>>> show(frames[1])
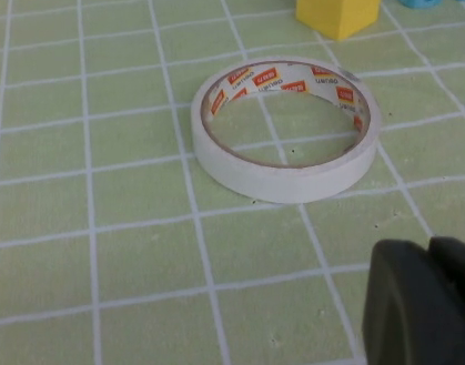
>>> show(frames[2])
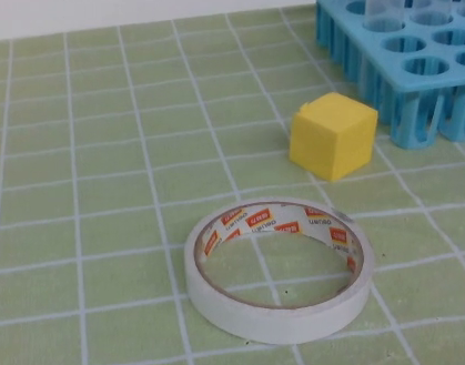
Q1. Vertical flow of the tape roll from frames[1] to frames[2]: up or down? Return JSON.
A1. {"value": "down"}

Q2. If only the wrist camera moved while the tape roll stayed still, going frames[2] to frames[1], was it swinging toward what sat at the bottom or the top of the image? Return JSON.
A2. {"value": "the bottom"}

